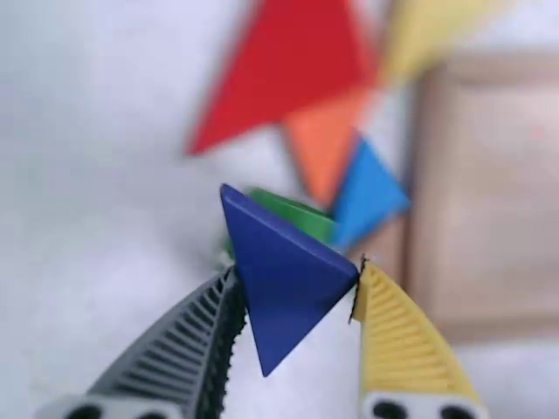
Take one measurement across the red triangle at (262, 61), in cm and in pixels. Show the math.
Real size: about 3.0 cm
Edges: (249, 29), (284, 116)
Apparent size = sqrt((284 - 249)^2 + (116 - 29)^2) = 94 px
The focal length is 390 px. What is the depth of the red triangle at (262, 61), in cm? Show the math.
Distance = focal length * real size / apparent size = 390 * 3.0 / 94 = 12.4 cm
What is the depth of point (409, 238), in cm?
15.8
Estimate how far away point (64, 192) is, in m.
0.149
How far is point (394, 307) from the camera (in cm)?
10.2
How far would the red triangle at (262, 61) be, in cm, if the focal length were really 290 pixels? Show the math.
Distance = focal length * real size / apparent size = 290 * 3.0 / 94 = 9.3 cm
